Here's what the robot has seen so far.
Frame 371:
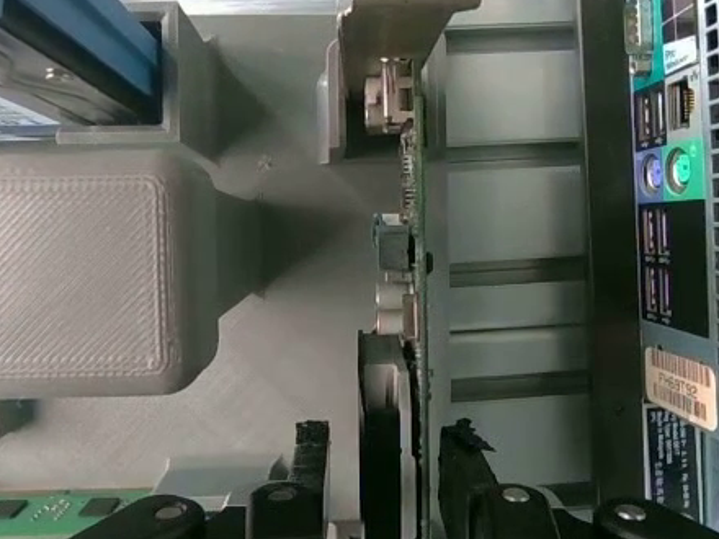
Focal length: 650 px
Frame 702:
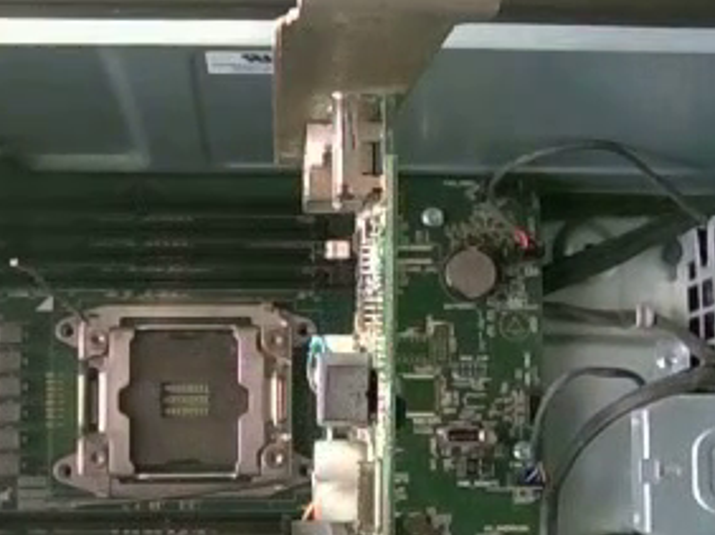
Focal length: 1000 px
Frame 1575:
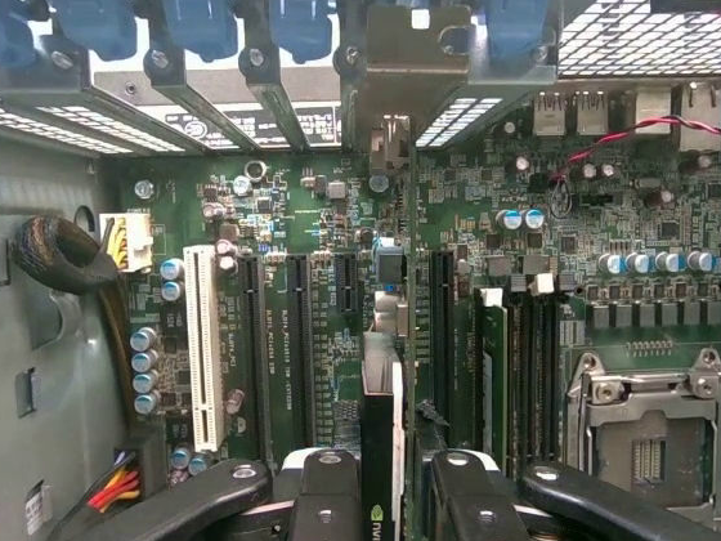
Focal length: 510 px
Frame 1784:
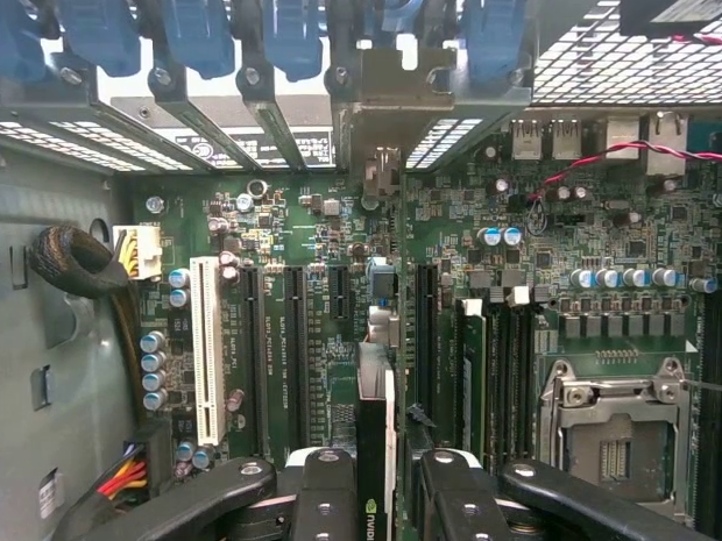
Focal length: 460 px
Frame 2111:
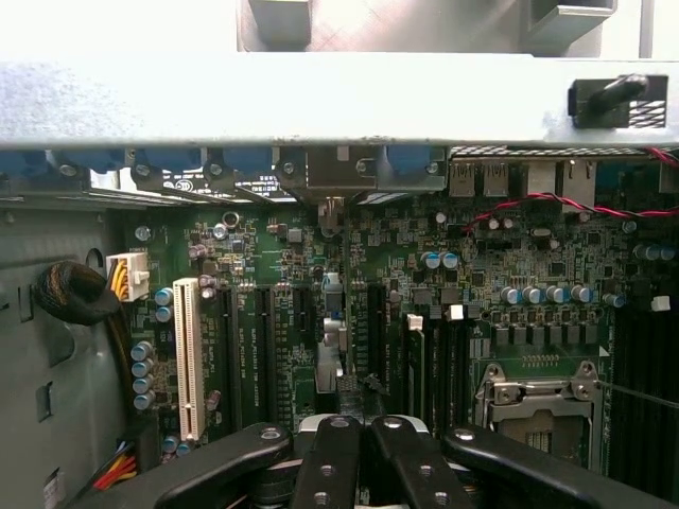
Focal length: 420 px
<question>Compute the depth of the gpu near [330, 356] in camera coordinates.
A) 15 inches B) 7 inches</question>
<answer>B)</answer>
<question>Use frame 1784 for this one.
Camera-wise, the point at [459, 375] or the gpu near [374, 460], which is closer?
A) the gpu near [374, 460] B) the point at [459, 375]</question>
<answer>A)</answer>
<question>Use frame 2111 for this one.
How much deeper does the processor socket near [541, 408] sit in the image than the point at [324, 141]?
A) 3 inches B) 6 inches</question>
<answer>B)</answer>
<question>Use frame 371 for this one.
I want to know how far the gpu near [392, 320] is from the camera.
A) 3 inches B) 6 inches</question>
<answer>B)</answer>
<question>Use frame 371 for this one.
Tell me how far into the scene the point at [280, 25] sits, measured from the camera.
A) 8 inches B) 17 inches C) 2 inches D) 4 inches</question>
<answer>A)</answer>
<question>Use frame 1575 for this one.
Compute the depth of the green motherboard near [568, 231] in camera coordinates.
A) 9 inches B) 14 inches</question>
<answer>A)</answer>
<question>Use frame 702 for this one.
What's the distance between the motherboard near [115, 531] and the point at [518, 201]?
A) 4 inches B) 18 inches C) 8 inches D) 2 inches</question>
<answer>C)</answer>
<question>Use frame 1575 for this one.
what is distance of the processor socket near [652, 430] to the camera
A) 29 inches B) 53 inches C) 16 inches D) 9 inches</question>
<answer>D)</answer>
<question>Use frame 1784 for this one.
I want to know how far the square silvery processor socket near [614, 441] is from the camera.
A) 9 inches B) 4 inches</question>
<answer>A)</answer>
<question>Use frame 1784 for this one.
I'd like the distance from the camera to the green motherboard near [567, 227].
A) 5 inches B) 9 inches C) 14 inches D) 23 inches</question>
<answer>B)</answer>
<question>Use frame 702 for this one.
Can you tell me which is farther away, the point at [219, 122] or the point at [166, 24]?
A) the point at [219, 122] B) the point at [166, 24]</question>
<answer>A)</answer>
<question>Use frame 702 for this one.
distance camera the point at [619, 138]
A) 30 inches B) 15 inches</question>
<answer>B)</answer>
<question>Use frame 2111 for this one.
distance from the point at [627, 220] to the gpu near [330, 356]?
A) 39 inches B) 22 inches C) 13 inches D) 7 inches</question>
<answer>D)</answer>
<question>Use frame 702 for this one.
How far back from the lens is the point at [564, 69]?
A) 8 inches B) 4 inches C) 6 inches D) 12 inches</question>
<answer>D)</answer>
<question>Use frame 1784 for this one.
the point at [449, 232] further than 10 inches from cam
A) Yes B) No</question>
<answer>B)</answer>
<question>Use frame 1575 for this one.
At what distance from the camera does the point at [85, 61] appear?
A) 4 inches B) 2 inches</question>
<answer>A)</answer>
